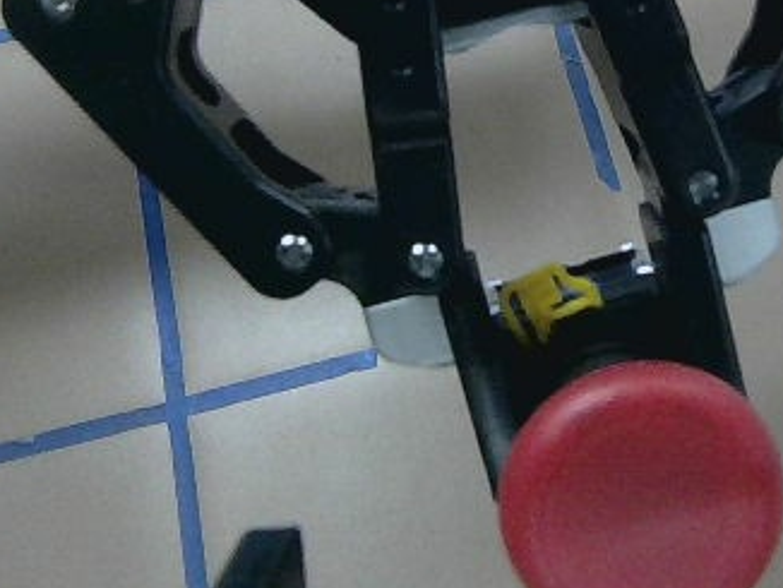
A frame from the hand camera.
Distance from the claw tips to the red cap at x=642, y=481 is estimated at 16 millimetres.
